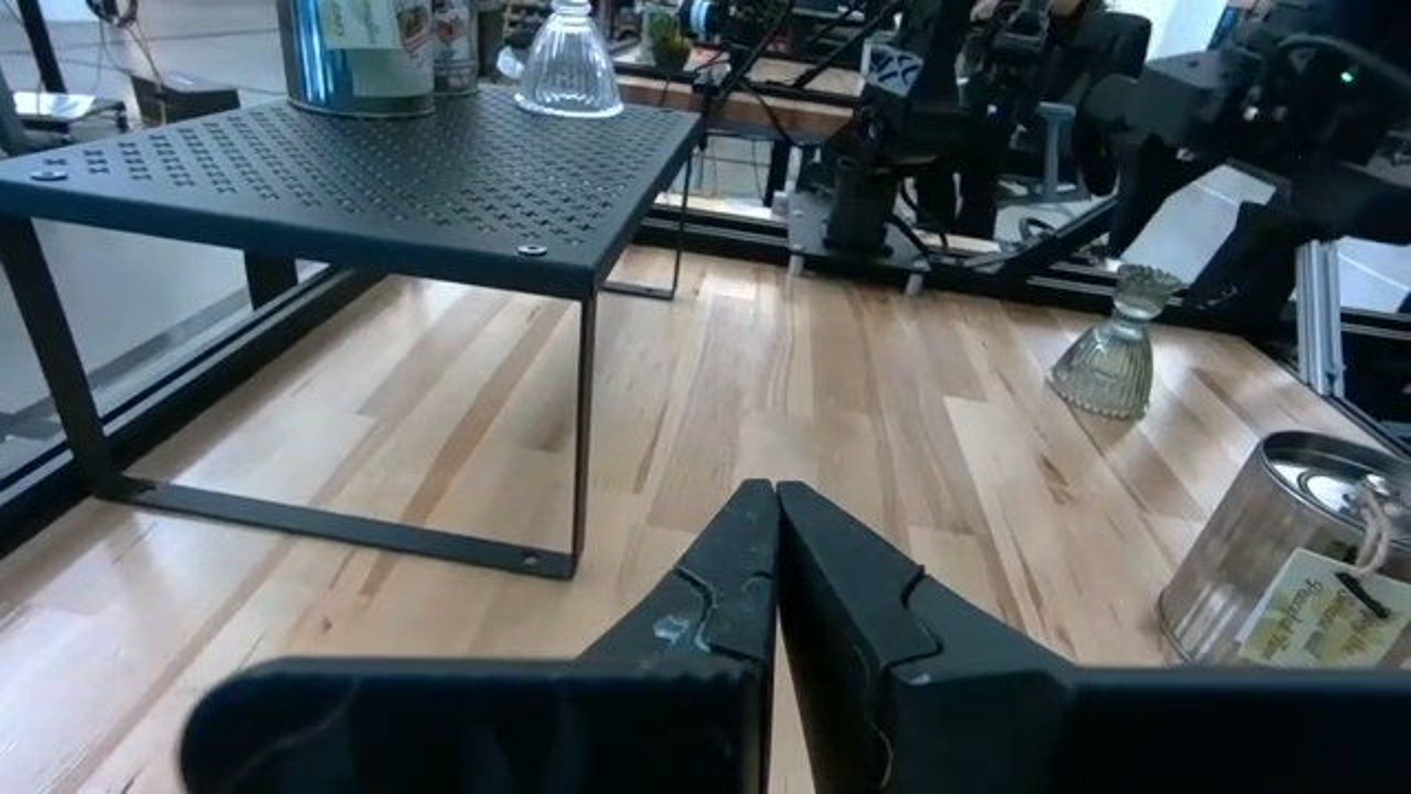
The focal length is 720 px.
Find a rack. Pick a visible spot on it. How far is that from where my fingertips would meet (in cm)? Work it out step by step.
Where the fingertips would meet: pixel (776, 527), depth ≈ 11.0 cm
Rack: pixel (375, 164), depth ≈ 30.4 cm
Forward = object depth - fingertip depth = 30.4 - 11.0 = 19.4 cm
Right of the fingertips ≈ -15.3 cm
Down from the fingertips ≈ -12.1 cm
Straight-line distance = √(forward² + right² + down²) = √(19.4² + (-15.3)² + (-12.1)²) = 27.5 cm
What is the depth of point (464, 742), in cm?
3.5
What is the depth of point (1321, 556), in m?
0.249
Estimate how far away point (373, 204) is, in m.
0.260
